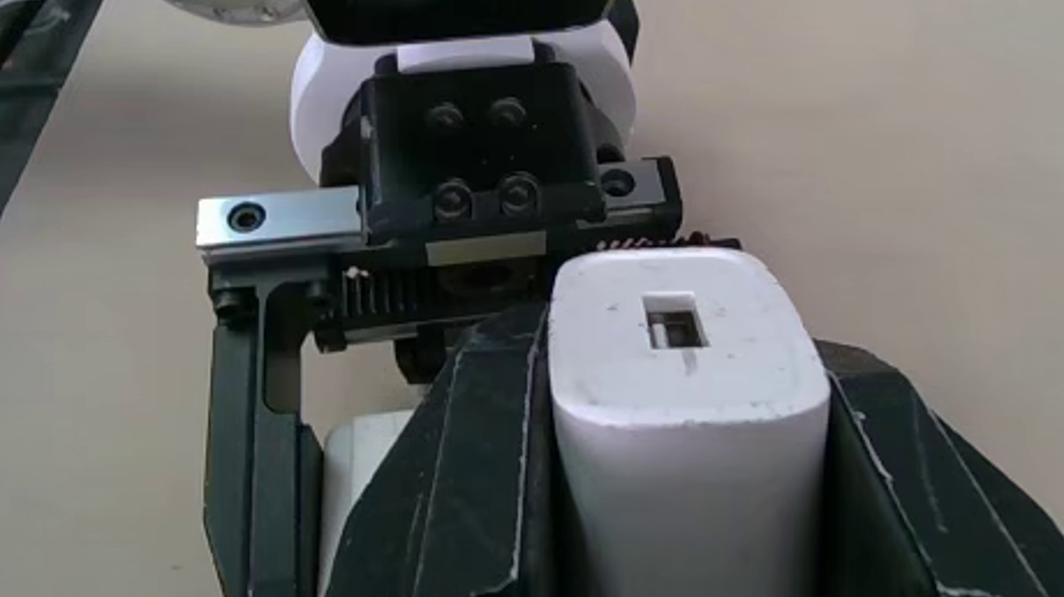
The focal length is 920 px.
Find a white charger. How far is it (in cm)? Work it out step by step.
Position in the image: (685, 371)
Opposite edges: (577, 516), (815, 516)
Size in the image = 815 - 577 = 238 px
Real size ≈ 1.9 cm
Distance = focal length × real size / size in the image = 920 × 1.9 / 238 = 7.3 cm
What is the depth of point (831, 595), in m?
0.073
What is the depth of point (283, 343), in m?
0.140
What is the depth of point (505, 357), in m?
0.080
